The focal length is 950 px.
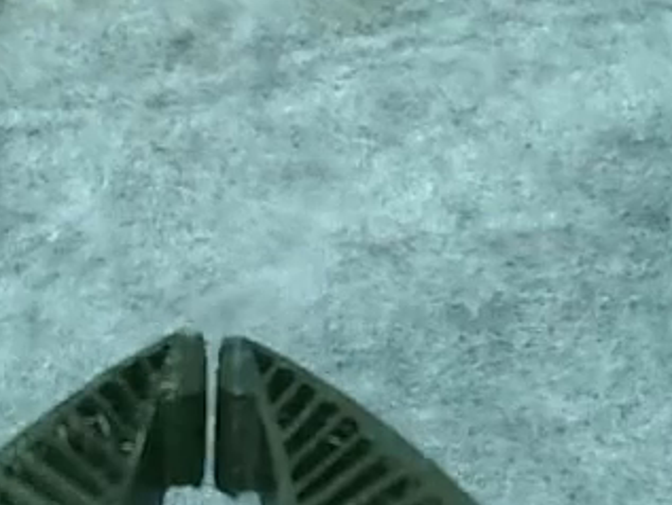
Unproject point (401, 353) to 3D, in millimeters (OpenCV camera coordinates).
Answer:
(13, 20, 193)

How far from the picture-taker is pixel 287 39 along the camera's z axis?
0.650ft

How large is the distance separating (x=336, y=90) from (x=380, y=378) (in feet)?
0.196

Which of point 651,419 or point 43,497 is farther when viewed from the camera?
point 651,419

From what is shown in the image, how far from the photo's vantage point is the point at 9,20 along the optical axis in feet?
0.662

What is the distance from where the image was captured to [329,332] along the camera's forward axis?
0.635 feet

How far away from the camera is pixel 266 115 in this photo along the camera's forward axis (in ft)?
0.649

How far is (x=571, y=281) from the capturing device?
0.192 meters

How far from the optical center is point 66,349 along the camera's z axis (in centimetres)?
19.6

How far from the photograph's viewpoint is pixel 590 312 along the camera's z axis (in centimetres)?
19.2

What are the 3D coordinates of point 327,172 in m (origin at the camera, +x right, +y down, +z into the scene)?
(-0.002, -0.016, 0.196)

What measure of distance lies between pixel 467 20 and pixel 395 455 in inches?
4.56

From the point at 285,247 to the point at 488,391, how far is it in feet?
0.162

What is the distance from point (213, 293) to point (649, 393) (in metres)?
0.088

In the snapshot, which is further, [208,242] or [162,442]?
[208,242]

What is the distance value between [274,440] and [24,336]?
10.4 centimetres

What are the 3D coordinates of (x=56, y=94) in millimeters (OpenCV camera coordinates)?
(-60, -34, 201)

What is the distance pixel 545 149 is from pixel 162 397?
0.351ft

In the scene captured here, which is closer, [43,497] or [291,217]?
[43,497]

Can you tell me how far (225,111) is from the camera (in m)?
0.198

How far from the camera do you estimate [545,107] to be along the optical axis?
194mm
